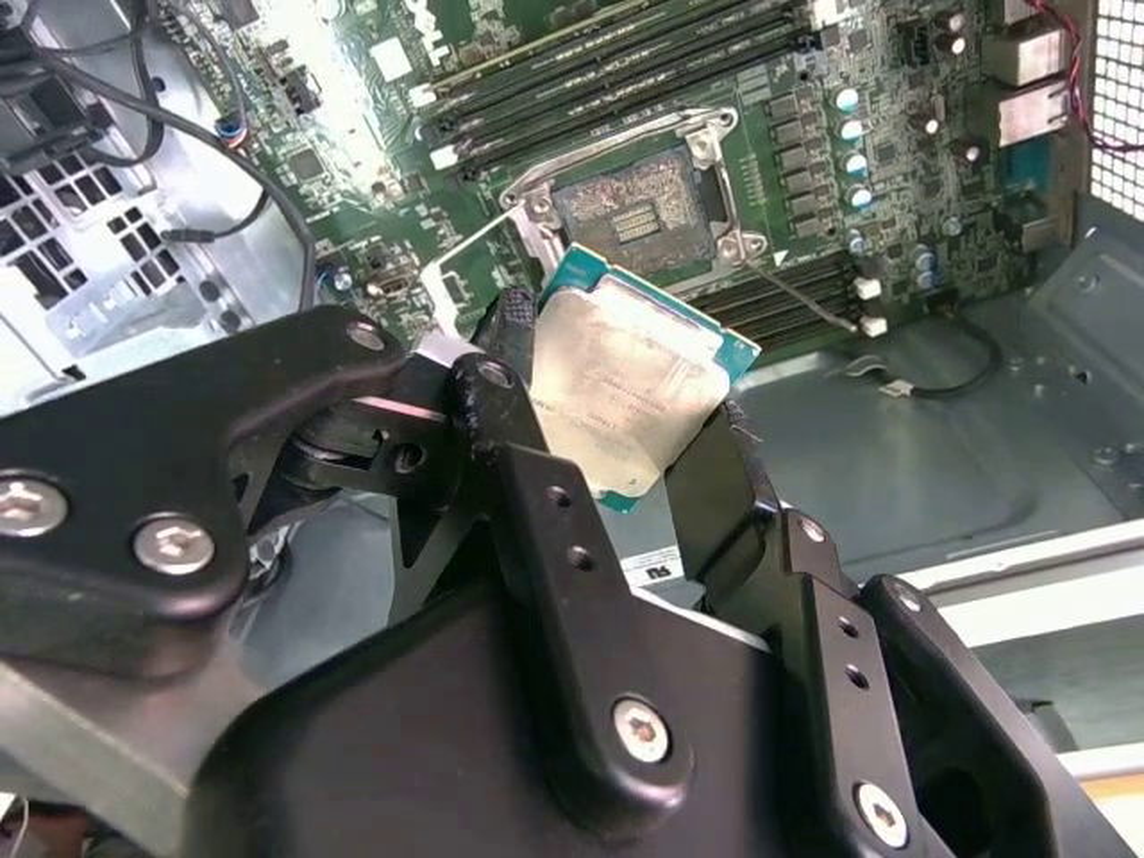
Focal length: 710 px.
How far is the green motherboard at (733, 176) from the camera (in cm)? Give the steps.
Real size ≈ 31.5 cm
Endpoints: (276, 176), (1043, 176)
Size in the image = 1043 − 276 = 767 px
Depth = focal length × real size / size in the image = 710 × 31.5 / 767 = 29.2 cm
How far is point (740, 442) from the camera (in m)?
0.14
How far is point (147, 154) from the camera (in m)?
0.28
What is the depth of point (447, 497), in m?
0.11
